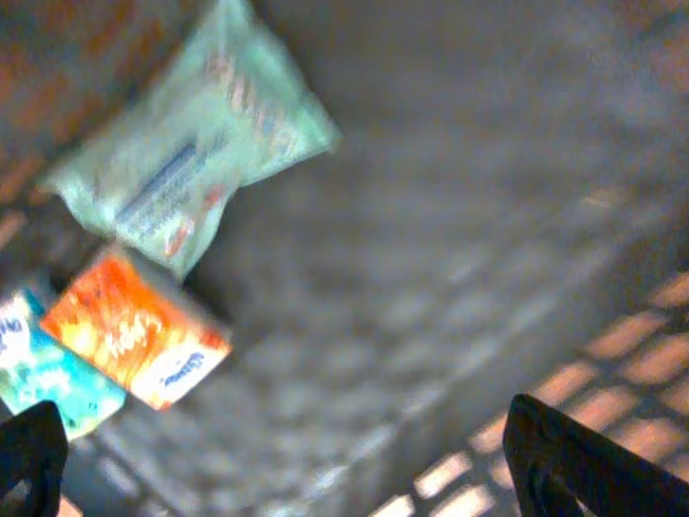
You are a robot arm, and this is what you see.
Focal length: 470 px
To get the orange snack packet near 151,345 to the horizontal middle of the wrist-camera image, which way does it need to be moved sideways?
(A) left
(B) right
B
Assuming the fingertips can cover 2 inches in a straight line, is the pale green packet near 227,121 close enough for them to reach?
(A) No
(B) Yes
A
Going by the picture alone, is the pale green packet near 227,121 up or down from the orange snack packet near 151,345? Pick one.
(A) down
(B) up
B
